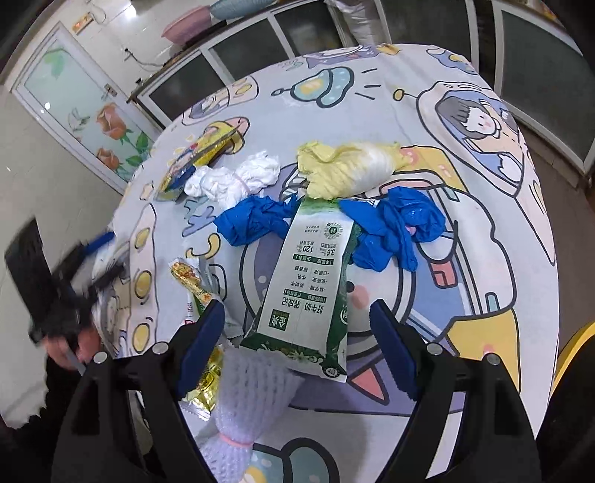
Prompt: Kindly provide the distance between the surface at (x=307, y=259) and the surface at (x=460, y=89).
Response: Roughly 362 millimetres in a straight line.

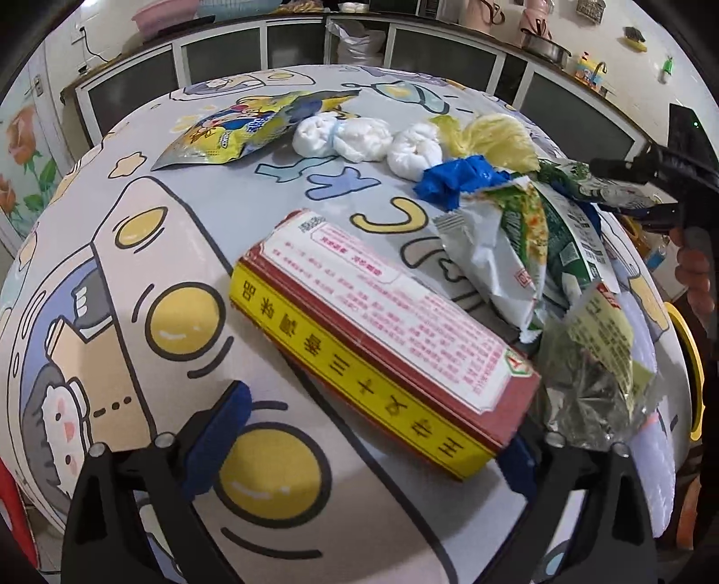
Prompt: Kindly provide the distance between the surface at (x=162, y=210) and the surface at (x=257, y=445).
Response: Roughly 177 millimetres in a straight line.

